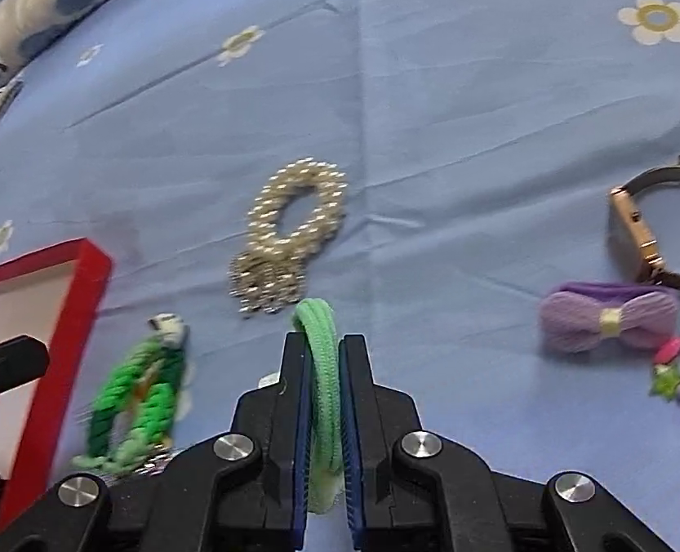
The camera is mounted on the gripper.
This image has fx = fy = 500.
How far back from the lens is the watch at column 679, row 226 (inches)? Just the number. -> 6.6
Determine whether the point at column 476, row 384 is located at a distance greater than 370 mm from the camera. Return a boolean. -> false
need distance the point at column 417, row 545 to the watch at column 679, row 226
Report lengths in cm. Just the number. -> 17.1
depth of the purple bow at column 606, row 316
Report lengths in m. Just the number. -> 0.149
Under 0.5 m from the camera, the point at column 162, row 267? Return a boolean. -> true
